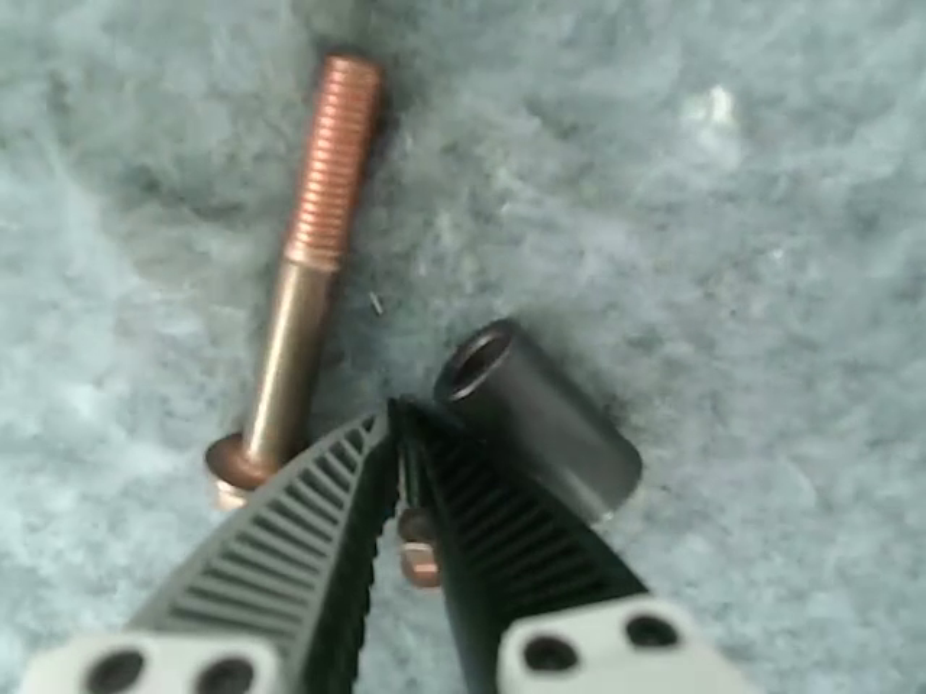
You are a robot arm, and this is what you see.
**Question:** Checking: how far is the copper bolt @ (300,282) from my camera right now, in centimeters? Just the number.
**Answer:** 10.1

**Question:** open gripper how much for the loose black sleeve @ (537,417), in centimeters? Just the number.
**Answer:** 1.6

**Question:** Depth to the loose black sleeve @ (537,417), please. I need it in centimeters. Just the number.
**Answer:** 10.5

